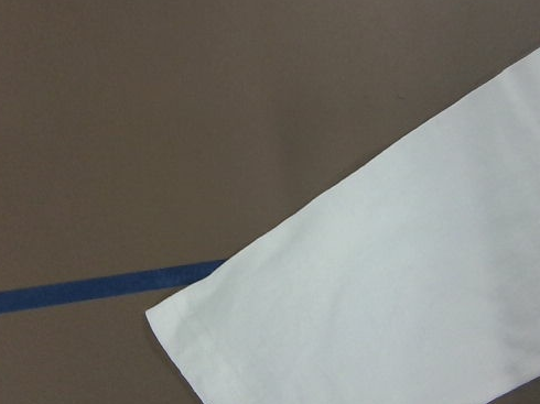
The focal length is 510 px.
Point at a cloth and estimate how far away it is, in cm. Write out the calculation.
Pixel: (451, 272)
Edges: (379, 154), (528, 380)
Apparent size = sqrt((528 - 379)^2 + (380 - 154)^2) = 271 px
Physical size ≈ 15.1 cm
Distance from the camera = focal length * physical size / apparent size = 510 * 15.1 / 271 = 28.4 cm
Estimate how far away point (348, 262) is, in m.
0.268
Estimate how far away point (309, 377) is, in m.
0.260
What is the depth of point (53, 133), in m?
0.247
